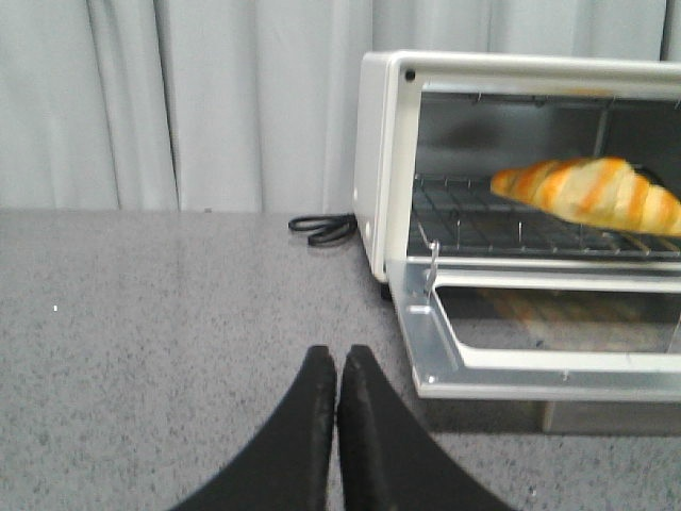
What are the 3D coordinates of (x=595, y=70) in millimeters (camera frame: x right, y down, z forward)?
(181, -116, 376)

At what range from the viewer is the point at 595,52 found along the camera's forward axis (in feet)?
2.156

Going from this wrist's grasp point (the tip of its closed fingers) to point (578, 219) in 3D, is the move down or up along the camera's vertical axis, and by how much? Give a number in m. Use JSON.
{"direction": "up", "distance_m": 0.045}

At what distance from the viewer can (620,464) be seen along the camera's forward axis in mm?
279

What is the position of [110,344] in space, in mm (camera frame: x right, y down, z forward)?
(-161, 77, 369)

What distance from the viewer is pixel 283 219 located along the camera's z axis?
650mm

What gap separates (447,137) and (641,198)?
251mm

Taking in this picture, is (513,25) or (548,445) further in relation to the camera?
(513,25)

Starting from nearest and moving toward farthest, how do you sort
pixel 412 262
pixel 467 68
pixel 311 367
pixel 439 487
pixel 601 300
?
pixel 439 487 < pixel 311 367 < pixel 467 68 < pixel 412 262 < pixel 601 300

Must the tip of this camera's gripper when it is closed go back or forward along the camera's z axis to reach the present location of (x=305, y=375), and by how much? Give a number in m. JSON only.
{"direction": "back", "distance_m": 0.020}

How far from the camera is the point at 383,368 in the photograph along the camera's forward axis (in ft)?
1.157

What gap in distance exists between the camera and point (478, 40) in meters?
0.659

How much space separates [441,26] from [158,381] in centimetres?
51.1

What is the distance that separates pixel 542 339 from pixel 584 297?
0.316 ft

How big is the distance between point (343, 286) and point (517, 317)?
150 millimetres

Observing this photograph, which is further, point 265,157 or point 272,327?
point 265,157

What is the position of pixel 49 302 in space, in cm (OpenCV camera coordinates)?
(-23.3, 5.5, 42.3)

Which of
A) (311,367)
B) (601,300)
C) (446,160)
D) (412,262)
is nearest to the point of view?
(311,367)

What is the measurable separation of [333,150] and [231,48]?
168 mm

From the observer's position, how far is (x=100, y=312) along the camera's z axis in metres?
0.411

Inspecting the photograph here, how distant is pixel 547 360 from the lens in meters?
0.309

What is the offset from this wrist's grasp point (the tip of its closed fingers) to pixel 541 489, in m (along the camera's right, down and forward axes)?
(0.099, 0.093, 0.145)

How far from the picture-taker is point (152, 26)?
590 millimetres

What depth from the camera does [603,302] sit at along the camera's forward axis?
458mm

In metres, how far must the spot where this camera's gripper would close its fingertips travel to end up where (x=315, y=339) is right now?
0.273

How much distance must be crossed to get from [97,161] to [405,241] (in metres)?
0.421

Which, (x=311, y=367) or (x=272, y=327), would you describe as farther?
(x=272, y=327)
